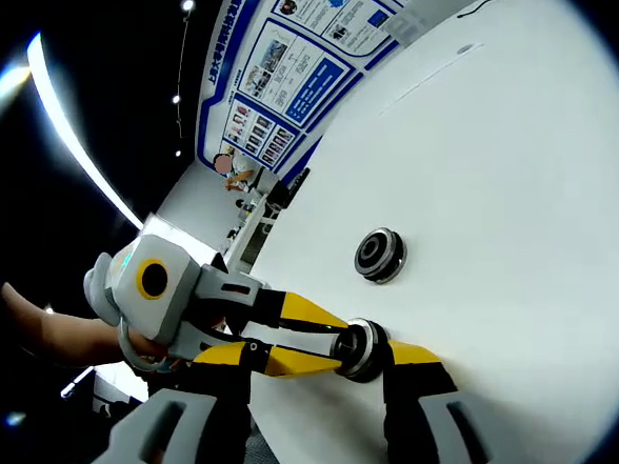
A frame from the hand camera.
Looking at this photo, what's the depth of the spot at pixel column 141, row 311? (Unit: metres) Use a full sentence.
The spot at pixel column 141, row 311 appears at a camera distance of 0.110 meters.
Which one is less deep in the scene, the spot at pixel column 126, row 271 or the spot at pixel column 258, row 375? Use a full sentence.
Between the spot at pixel column 258, row 375 and the spot at pixel column 126, row 271, the nearer to the camera turns out to be the spot at pixel column 126, row 271.
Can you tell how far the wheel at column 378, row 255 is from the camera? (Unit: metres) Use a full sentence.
In camera coordinates, the wheel at column 378, row 255 has a depth of 0.157 meters.
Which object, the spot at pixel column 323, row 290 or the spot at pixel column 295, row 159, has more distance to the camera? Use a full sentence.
Between the spot at pixel column 323, row 290 and the spot at pixel column 295, row 159, the one lying at greater depth is the spot at pixel column 295, row 159.
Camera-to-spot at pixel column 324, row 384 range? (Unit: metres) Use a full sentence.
The range from the camera to the spot at pixel column 324, row 384 is 0.149 meters.
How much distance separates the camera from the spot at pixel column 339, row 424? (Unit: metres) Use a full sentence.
The camera is separated from the spot at pixel column 339, row 424 by 0.110 meters.
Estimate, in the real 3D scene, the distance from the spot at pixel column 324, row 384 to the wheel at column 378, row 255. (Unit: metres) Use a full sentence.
The distance from the spot at pixel column 324, row 384 to the wheel at column 378, row 255 is 0.113 meters.
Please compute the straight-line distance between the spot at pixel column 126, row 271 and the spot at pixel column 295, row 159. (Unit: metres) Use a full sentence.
Between the spot at pixel column 126, row 271 and the spot at pixel column 295, row 159, the distance is 3.313 meters.
